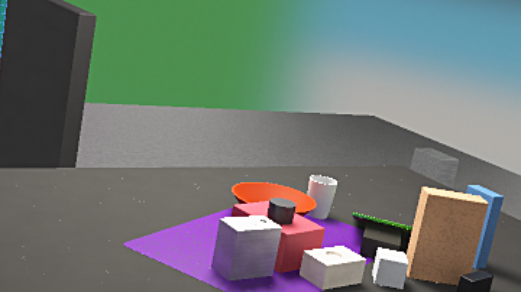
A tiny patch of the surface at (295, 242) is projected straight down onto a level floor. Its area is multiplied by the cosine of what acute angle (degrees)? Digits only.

89

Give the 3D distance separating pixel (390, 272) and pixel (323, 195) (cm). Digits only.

24

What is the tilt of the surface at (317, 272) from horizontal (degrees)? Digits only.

89

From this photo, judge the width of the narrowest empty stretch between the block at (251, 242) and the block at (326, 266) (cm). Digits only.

4

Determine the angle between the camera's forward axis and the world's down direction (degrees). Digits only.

76

